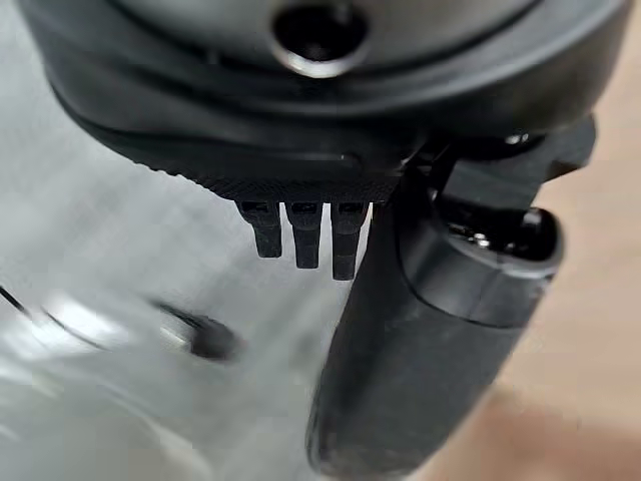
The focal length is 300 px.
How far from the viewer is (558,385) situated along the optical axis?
419mm

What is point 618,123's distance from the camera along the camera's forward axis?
19.2 cm

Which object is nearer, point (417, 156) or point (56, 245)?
point (417, 156)

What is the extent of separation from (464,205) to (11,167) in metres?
0.60

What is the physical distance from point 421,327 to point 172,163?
0.211ft

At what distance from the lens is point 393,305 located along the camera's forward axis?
0.07m

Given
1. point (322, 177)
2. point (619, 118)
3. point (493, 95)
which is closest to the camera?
point (493, 95)

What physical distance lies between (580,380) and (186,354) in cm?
53.7

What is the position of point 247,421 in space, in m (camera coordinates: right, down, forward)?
(-0.136, 0.267, 0.480)

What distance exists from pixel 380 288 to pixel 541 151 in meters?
0.04

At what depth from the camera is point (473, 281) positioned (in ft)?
0.20

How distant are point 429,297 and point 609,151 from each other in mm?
235

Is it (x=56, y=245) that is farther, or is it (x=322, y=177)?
(x=56, y=245)

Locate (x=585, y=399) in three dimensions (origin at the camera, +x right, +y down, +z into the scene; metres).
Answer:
(0.328, 0.191, 0.391)

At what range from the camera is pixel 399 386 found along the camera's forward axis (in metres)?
0.08

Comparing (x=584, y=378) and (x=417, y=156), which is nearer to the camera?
(x=417, y=156)

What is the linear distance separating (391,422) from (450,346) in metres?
0.03

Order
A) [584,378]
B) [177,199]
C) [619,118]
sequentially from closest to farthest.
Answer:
[619,118] → [584,378] → [177,199]

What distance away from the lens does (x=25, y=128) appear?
422 mm

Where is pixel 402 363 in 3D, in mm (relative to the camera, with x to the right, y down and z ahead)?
(17, 27, 74)

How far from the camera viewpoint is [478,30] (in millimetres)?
41

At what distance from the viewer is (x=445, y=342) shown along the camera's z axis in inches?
2.69

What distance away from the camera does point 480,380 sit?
0.239ft
